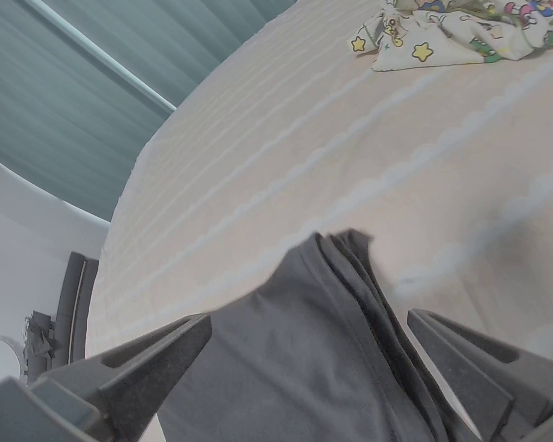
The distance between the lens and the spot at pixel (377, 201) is 15.8 centimeters.
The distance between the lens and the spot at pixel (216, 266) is 25.9 centimeters.
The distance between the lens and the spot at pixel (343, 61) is 26.7 centimeters.
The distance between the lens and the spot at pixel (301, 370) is 14.4 centimeters.
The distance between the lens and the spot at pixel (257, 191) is 26.2 centimeters.
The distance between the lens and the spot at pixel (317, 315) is 15.2 centimeters.
